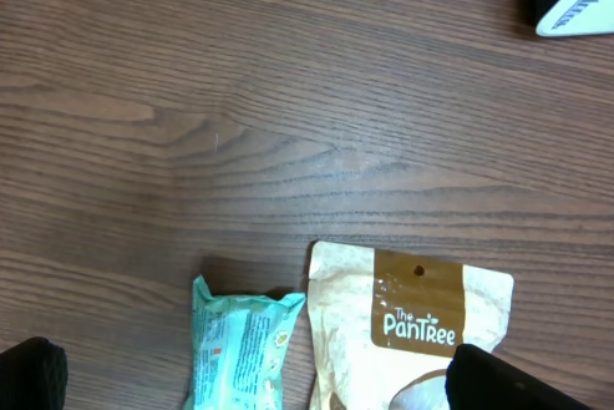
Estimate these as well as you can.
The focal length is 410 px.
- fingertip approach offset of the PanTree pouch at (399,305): 15.0cm
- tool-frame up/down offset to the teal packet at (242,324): 10.8cm down
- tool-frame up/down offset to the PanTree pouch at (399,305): 10.1cm down
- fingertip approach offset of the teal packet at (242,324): 13.8cm
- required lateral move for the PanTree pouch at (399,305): right
